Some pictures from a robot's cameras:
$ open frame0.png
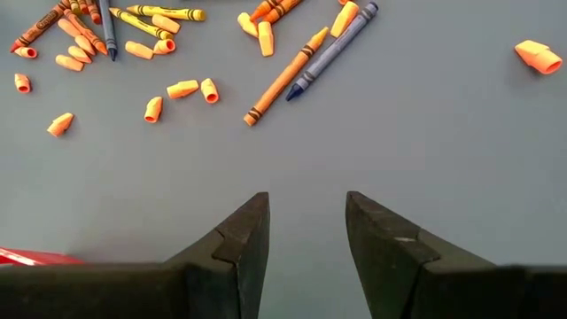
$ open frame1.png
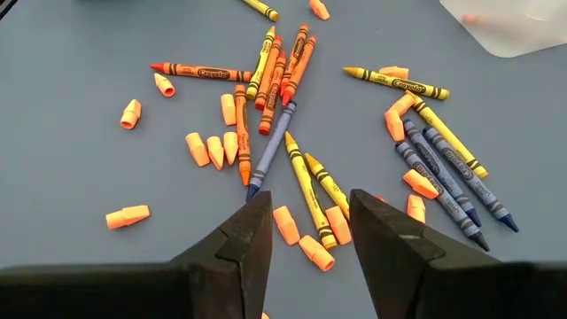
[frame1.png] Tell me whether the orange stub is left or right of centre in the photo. Left.
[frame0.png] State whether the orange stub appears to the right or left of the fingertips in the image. Right.
